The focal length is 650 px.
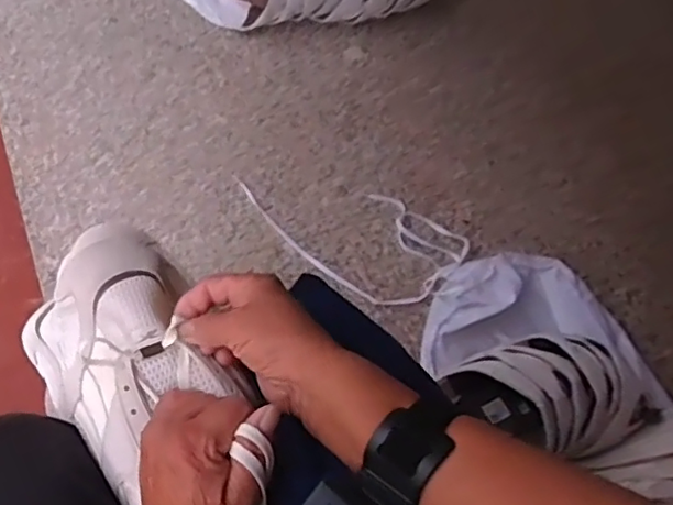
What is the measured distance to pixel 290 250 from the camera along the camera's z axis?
3.268 feet

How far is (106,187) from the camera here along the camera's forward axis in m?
0.970

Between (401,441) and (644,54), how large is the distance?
115.8cm

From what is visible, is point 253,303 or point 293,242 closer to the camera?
point 253,303

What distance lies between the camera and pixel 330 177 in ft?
3.538

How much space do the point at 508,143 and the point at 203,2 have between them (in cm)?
57.4

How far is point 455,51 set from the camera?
127.0cm

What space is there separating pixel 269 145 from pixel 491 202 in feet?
1.159

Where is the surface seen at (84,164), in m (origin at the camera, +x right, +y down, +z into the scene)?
(-0.399, -0.140, 0.982)

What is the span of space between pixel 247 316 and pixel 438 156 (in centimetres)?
78.8

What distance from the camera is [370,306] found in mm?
971

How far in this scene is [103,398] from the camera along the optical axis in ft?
1.373

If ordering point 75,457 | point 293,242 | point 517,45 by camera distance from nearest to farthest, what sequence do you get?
point 75,457 → point 293,242 → point 517,45

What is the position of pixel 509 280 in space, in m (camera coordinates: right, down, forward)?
(0.222, 0.042, 0.977)

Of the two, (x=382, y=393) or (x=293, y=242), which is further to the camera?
(x=293, y=242)

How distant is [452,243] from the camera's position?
1048mm

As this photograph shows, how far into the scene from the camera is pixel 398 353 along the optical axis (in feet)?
1.716

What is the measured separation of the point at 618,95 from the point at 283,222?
2.101ft

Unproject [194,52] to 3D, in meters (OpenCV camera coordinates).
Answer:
(-0.254, -0.347, 1.140)

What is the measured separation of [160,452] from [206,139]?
77.2 cm

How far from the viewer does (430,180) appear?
1.118 metres

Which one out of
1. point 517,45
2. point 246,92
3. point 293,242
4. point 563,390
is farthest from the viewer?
point 517,45

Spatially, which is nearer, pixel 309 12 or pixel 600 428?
pixel 600 428
